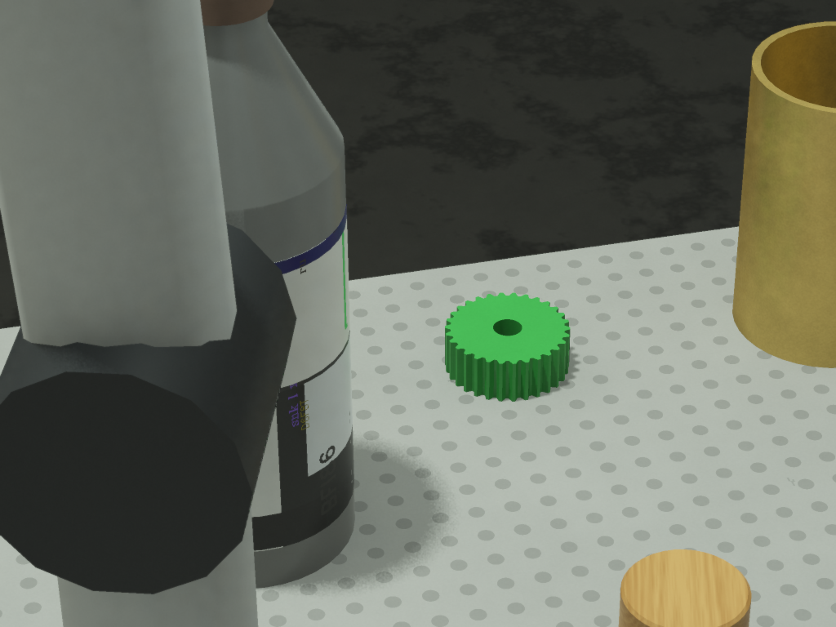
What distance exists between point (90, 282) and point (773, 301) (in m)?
0.377

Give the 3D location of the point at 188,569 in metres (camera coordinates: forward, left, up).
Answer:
(0.565, 0.053, -0.059)

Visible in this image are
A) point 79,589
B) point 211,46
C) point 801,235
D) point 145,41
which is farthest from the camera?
point 801,235

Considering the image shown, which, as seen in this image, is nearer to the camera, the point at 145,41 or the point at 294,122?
the point at 145,41

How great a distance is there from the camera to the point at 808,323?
85.3cm

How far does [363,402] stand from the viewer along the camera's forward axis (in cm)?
84.7

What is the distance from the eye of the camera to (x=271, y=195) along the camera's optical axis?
690 mm

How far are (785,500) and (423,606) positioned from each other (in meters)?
0.129

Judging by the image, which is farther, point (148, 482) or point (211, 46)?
point (211, 46)

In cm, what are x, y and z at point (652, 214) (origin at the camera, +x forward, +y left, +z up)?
(241.0, -23.0, 9.7)

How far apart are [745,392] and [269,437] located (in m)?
0.196

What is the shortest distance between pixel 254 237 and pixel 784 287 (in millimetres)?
233

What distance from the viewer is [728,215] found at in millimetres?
2408

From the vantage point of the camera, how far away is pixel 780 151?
2.704ft

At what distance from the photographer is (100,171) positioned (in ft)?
1.703

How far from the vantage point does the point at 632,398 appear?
0.848 metres

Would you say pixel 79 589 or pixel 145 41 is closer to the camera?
pixel 145 41

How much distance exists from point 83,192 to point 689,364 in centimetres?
38.4

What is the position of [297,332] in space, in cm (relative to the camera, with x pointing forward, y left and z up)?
(71.9, 3.5, -0.6)

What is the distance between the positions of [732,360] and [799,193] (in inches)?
2.81

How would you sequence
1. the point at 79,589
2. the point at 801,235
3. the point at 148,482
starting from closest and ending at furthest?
1. the point at 148,482
2. the point at 79,589
3. the point at 801,235

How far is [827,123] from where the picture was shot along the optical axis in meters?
0.808

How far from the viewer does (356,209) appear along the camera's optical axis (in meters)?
2.422
